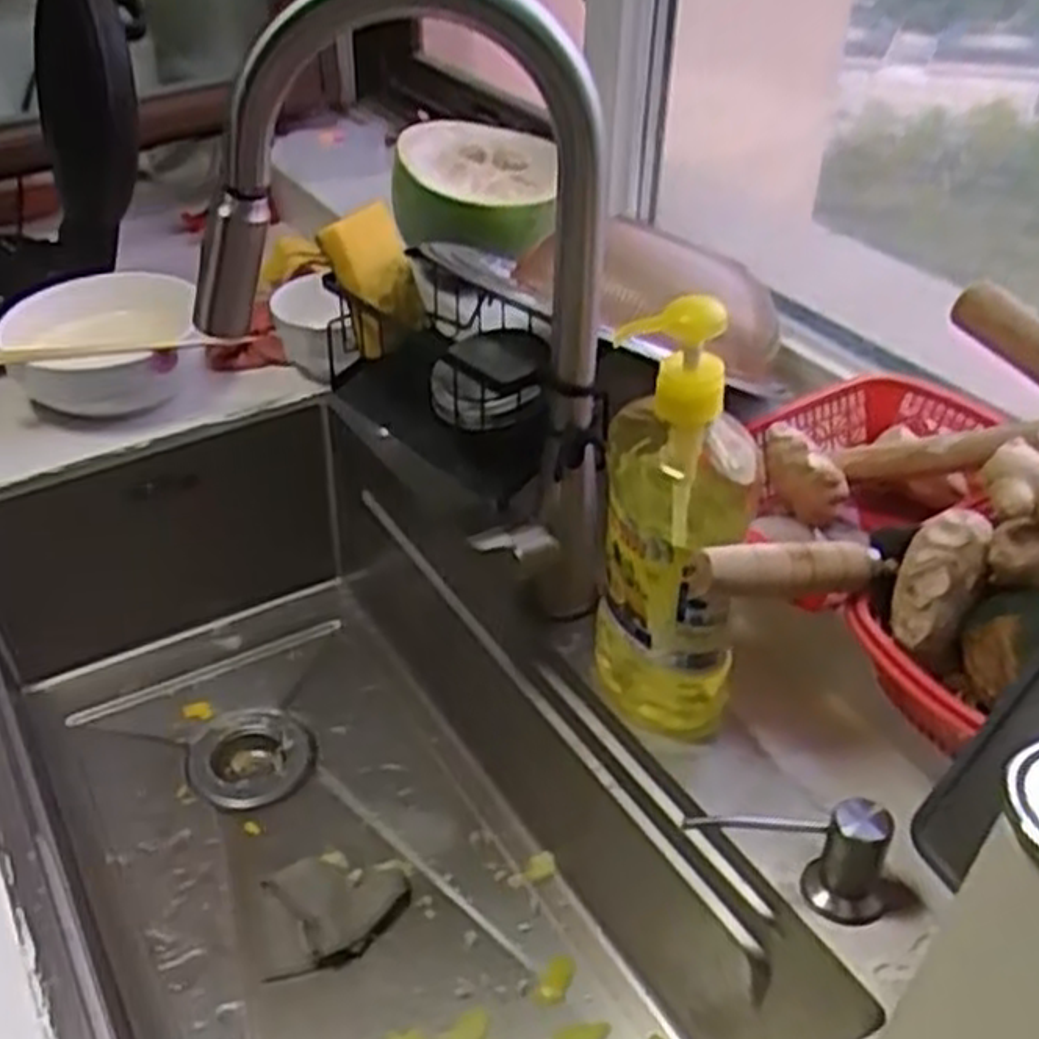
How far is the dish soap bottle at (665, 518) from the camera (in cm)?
64.4
